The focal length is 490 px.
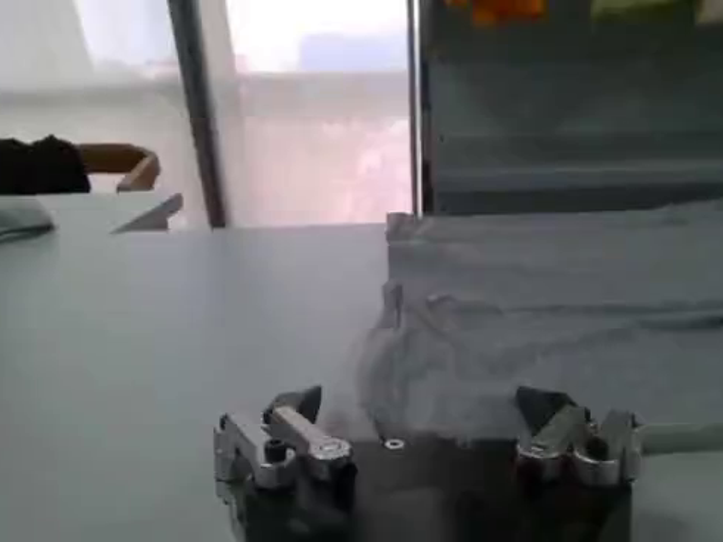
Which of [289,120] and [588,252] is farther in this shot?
[289,120]

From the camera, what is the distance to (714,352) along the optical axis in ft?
0.817

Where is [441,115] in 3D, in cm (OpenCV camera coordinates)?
(21.5, -41.8, 130.2)

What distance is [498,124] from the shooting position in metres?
1.294

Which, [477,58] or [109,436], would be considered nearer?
[109,436]

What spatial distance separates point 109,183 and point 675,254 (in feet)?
5.427

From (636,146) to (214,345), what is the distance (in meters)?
1.163

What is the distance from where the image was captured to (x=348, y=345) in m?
0.287

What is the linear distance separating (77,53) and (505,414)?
1.815 meters

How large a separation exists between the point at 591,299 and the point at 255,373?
218 mm

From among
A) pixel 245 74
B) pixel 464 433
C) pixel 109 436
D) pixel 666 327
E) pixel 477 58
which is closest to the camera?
pixel 464 433

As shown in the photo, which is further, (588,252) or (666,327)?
(588,252)

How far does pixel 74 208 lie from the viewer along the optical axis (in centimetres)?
64.1

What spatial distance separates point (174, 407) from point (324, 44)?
141.3 centimetres

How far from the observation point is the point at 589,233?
428 mm

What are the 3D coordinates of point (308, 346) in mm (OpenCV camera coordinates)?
(-31, 45, 290)

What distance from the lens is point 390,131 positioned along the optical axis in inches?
59.20

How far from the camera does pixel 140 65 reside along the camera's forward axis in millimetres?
1563

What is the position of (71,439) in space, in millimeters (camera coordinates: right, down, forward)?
(-134, 78, 231)

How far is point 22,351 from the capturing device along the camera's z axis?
0.312m

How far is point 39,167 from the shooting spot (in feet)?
4.638

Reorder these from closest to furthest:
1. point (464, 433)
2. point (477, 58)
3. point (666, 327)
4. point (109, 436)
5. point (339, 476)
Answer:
point (339, 476), point (464, 433), point (109, 436), point (666, 327), point (477, 58)

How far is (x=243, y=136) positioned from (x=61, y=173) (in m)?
0.528
